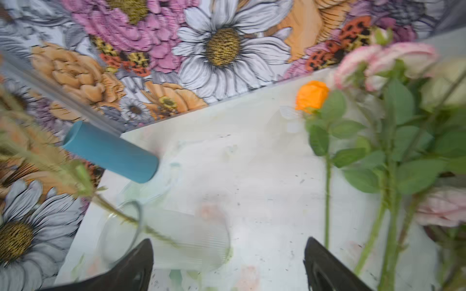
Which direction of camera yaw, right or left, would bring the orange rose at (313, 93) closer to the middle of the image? Right
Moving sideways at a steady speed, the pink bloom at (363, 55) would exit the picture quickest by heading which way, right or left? Right
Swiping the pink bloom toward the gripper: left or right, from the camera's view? Left
